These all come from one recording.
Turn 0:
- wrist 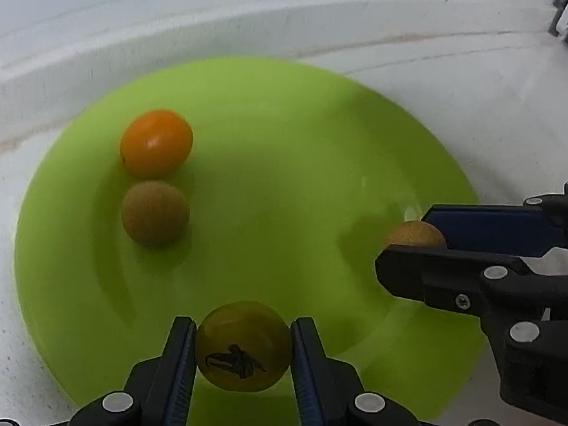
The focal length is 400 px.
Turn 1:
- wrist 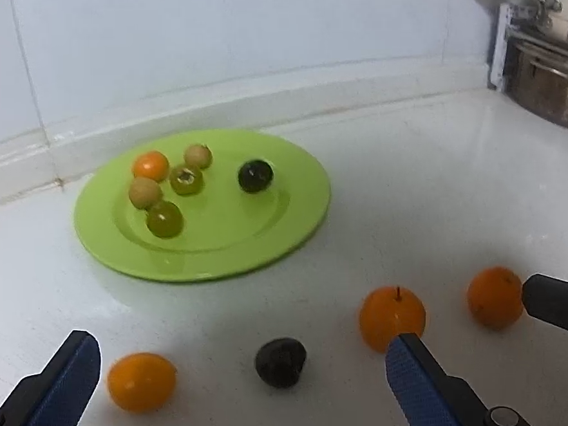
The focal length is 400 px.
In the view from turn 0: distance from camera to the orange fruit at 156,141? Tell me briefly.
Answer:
Estimated at 6.8 in.
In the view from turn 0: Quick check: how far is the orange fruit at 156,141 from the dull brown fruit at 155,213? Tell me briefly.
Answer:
roughly 1.5 in
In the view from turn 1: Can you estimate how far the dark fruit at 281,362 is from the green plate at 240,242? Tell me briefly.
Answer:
4.6 in or so.
